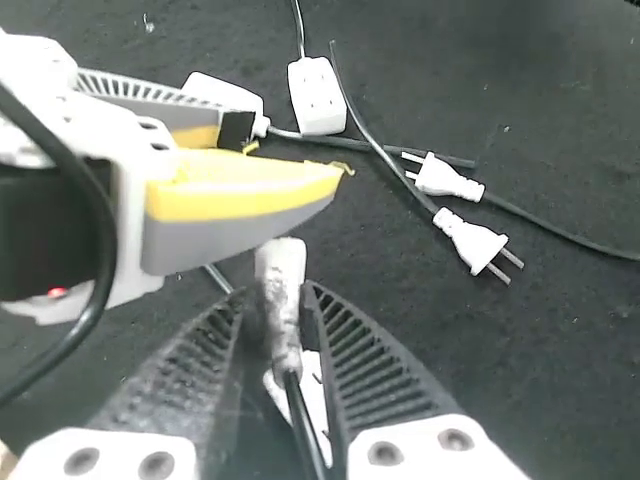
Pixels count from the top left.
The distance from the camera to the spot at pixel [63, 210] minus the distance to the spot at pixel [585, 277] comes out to -152 mm.
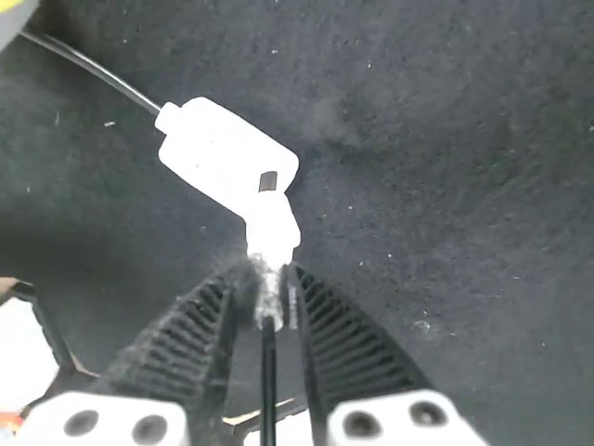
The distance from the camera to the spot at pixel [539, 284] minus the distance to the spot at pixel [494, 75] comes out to 41 mm.
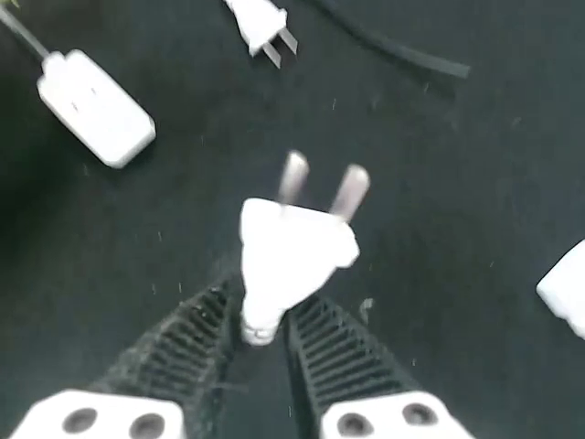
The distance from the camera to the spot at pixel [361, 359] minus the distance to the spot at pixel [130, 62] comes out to -122 mm.
